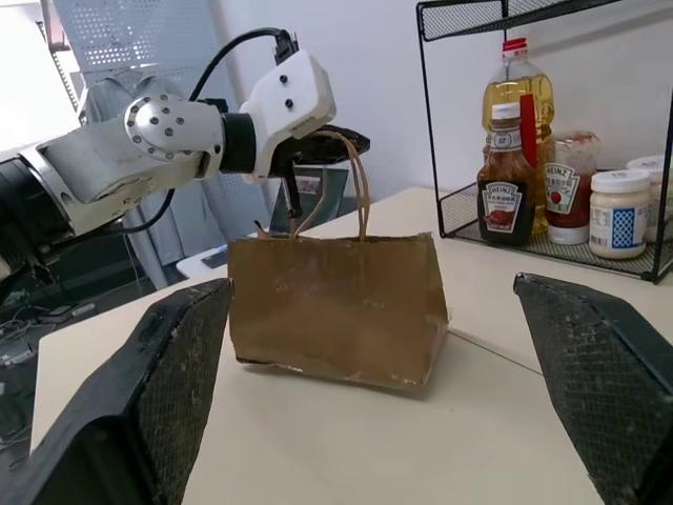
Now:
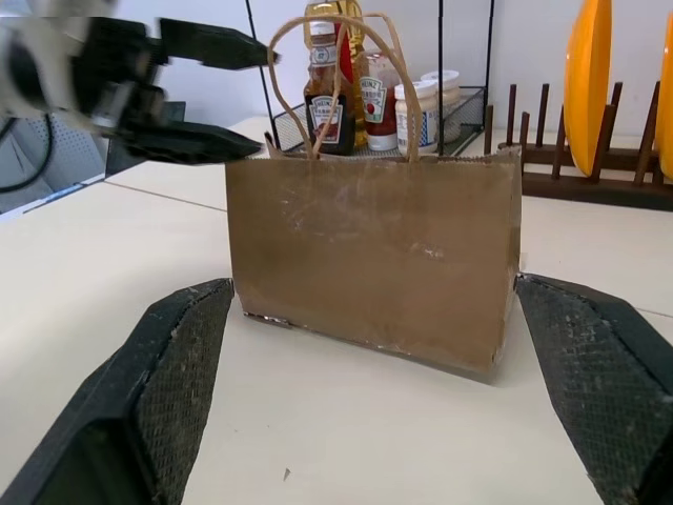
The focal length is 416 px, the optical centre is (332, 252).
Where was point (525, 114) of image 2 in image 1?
out of view
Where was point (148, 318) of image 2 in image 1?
on the gripper
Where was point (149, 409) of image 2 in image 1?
on the gripper
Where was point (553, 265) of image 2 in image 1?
out of view
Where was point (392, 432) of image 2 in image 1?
out of view
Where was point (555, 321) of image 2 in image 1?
on the gripper
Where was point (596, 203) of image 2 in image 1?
out of view
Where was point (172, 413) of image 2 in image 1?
on the gripper
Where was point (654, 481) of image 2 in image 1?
on the gripper
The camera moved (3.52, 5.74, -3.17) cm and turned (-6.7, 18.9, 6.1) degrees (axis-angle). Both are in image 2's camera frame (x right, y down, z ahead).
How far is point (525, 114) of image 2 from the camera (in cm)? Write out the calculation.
In image 1: out of view, so can't triangulate
Depth by eye: about 44.9 cm
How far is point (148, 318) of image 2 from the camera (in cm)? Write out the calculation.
In image 1: it moves with the camera, so can't triangulate
Depth by eye: about 7.5 cm
